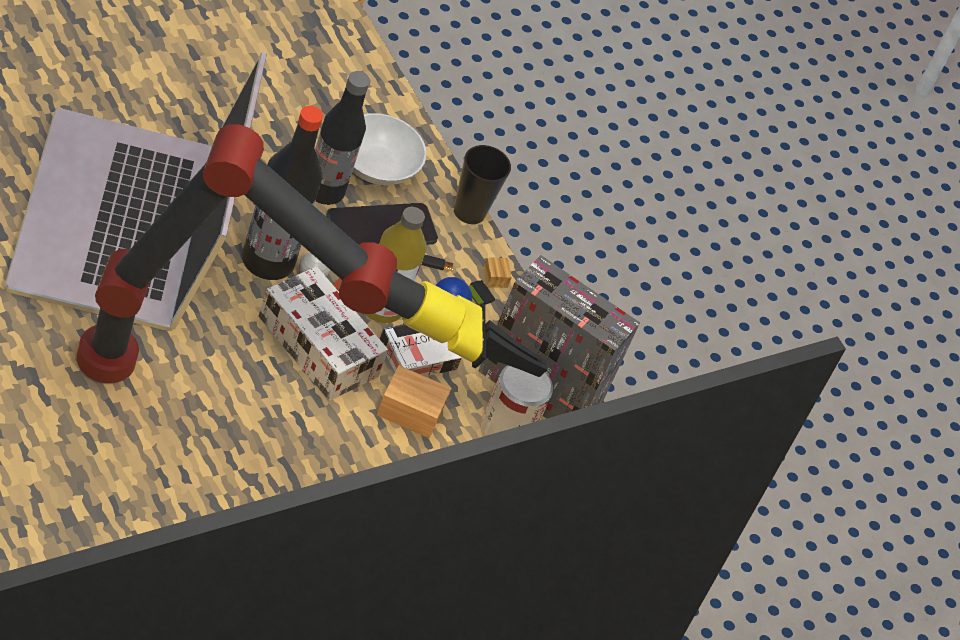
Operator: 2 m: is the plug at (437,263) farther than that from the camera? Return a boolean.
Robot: true
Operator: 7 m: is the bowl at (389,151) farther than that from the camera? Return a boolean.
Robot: false
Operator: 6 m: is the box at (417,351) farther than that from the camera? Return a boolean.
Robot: false
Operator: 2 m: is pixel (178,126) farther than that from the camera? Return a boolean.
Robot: true
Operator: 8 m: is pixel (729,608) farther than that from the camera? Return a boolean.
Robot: false
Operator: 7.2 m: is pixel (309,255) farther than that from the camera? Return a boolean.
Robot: false
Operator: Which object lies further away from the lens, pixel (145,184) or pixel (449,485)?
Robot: Pixel (145,184), I'd say.
